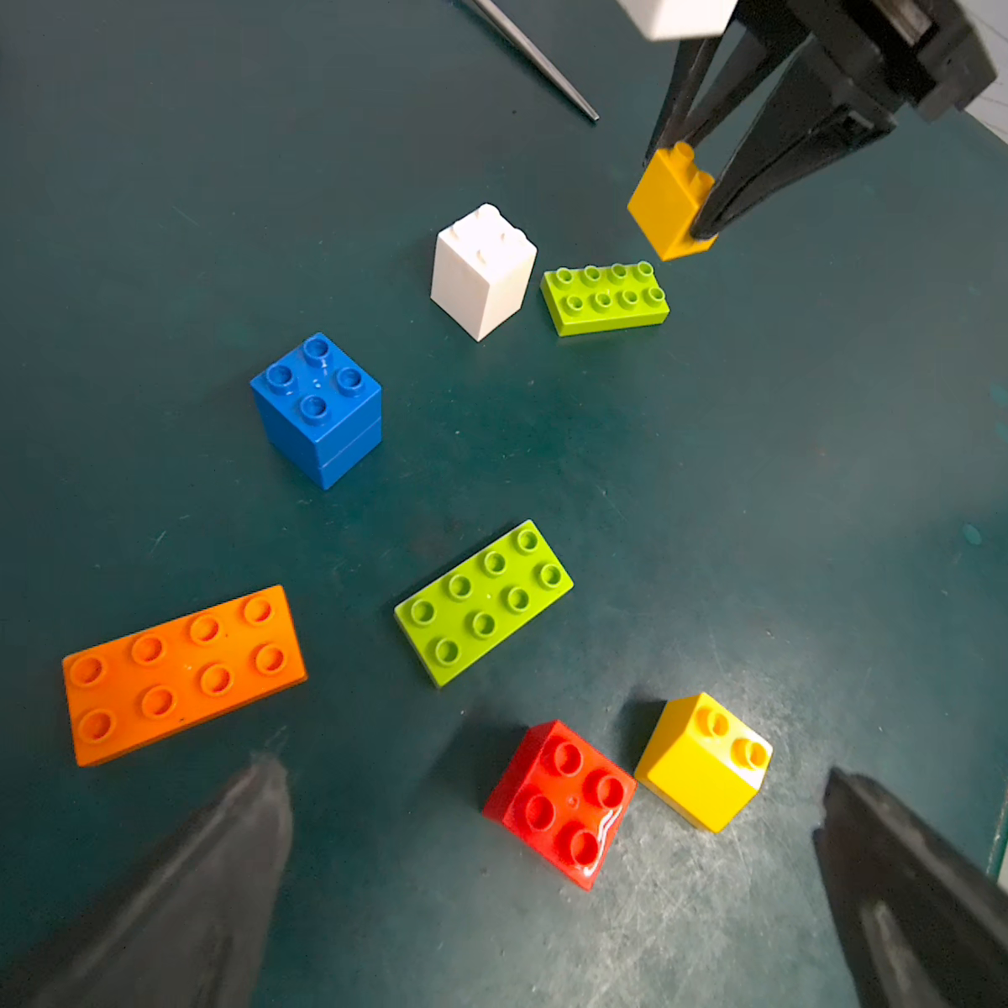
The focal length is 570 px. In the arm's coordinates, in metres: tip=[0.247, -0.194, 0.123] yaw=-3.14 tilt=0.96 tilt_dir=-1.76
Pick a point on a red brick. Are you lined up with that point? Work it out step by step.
Red brick: pixel (559, 801)
Going straight down, the gripper lands at: (470, 802)
Gap right in the picture ~ 0.021 m
Gap up in the picture ~ 0.001 m
Picture right, in the arm's axes = (cos(yaw), sin(yaw)) = (cos(-3.14), sin(-3.14)) = (-1.000, -0.002)
Picture up, in the arm's axes = (-sin(yaw), cos(yaw)) = (0.002, -1.000)
Move = gap right * picture right + gap up * picture up = 0.021 * (-1.000, -0.002) + 0.001 * (0.002, -1.000) = (-0.021, -0.001) m
Target = tip + move = (0.247, -0.194) + (-0.021, -0.001) = (0.226, -0.195) m
Distance to move = sqrt((-0.021)**2 + (-0.001)**2) = 0.021 m
Lined up (within 0.02 m)? 0.021 >= 0.02, so no
